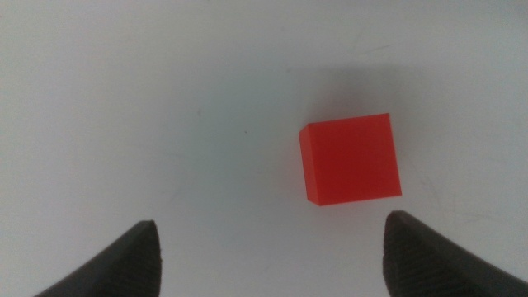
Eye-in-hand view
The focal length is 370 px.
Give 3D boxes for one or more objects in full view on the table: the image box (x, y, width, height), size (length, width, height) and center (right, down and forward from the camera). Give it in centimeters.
1. red cube: [299, 114, 103, 91], [5.2, 4.9, 5.5], [5.2, 0.9, 24.8] cm

